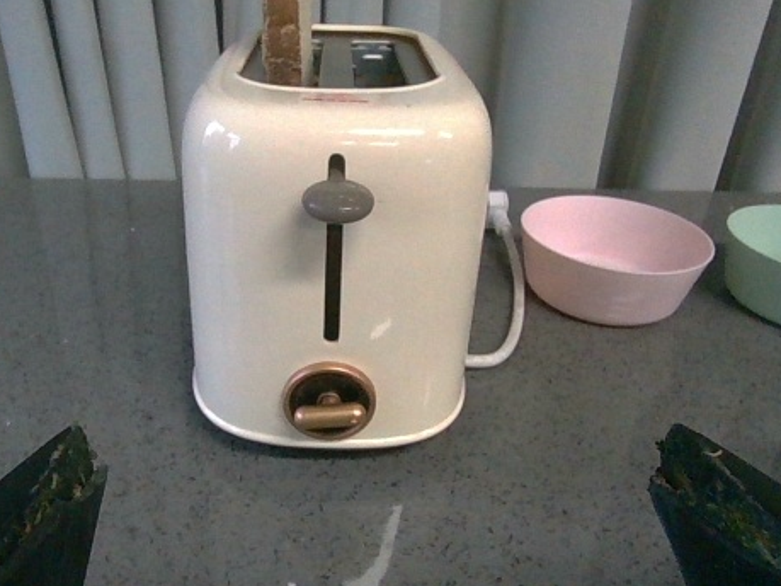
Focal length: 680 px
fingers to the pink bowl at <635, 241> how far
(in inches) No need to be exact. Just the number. 17
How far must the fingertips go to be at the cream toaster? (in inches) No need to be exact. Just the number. 5
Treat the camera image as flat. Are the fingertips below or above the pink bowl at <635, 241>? below
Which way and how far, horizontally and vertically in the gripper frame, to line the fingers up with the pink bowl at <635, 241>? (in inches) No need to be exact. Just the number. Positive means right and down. (9, 5)
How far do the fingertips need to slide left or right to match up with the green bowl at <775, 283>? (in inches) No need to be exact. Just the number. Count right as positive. 11
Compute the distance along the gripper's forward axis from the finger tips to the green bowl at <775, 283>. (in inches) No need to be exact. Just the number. 11
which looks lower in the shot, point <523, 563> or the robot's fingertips point <523, 563>
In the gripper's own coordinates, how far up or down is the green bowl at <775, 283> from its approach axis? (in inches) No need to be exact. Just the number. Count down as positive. 5
